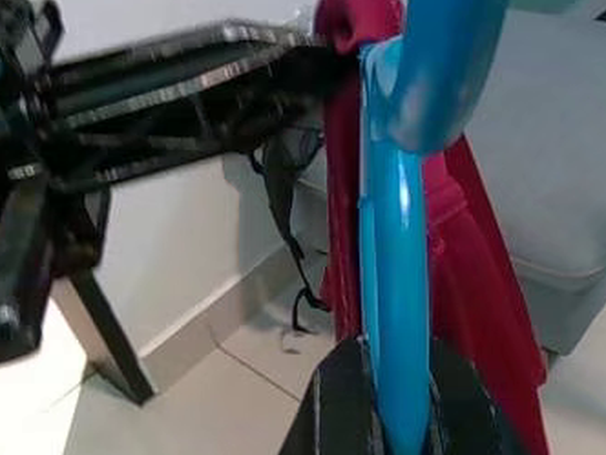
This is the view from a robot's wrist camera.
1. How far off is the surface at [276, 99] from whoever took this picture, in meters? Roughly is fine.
0.16 m
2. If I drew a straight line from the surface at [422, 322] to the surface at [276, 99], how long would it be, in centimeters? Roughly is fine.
9 cm
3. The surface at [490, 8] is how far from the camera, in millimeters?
61 mm
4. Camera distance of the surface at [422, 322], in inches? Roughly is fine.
3 in
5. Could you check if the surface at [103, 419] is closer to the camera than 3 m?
yes
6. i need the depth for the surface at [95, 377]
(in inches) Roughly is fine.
50 in
